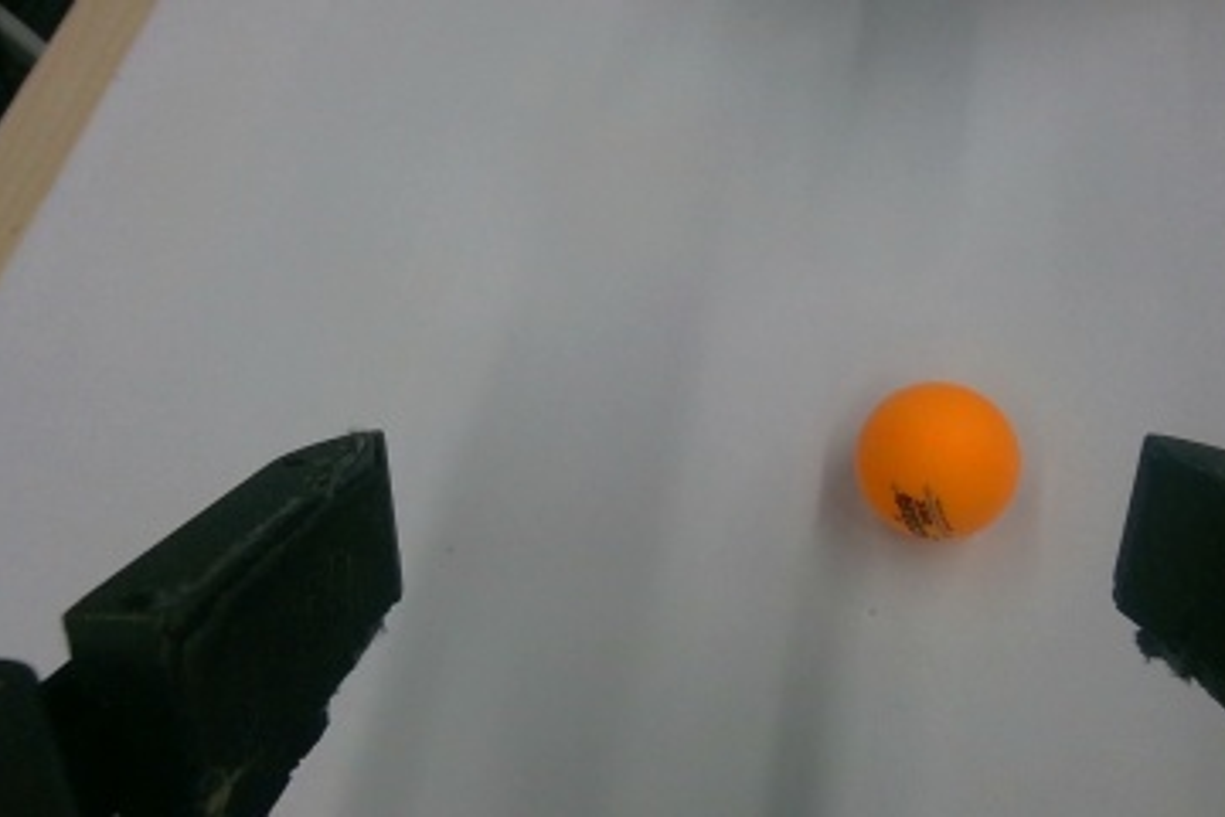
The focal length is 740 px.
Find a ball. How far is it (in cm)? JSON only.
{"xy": [937, 461], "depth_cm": 17.4}
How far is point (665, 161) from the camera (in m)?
0.27
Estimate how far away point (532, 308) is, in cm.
26.0
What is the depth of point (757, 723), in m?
0.20
